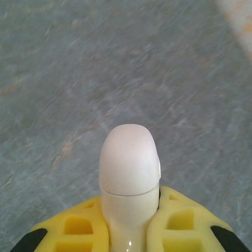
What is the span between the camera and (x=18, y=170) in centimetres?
22.6

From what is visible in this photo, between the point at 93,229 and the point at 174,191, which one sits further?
the point at 174,191

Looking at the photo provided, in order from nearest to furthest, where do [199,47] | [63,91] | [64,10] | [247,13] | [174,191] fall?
[174,191] → [63,91] → [64,10] → [199,47] → [247,13]

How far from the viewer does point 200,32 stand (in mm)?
499

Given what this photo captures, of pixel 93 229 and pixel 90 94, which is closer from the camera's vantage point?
pixel 93 229

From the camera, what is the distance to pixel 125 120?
0.312 metres

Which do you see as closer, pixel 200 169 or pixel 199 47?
pixel 200 169

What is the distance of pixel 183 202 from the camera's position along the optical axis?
73 mm

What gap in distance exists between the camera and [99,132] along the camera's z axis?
11.28 inches

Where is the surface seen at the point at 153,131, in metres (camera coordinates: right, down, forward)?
(0.044, 0.008, 0.330)

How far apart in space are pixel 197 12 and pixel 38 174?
53.3 centimetres

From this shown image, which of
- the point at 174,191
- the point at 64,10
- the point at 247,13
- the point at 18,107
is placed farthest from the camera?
the point at 247,13

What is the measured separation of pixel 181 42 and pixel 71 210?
17.87 inches

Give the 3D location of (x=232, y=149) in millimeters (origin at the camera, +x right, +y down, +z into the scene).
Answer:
(210, 47, 404)

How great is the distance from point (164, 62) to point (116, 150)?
366mm

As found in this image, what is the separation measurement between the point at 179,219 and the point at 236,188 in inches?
14.33

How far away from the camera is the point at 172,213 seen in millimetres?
67

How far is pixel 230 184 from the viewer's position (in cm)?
36.7

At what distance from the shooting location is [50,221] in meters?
0.065

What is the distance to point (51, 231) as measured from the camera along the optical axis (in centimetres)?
6.0

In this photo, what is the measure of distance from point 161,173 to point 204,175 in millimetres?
88

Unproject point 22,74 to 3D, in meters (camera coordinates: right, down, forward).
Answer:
(-0.133, -0.066, 0.265)

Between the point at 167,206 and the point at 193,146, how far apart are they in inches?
12.06
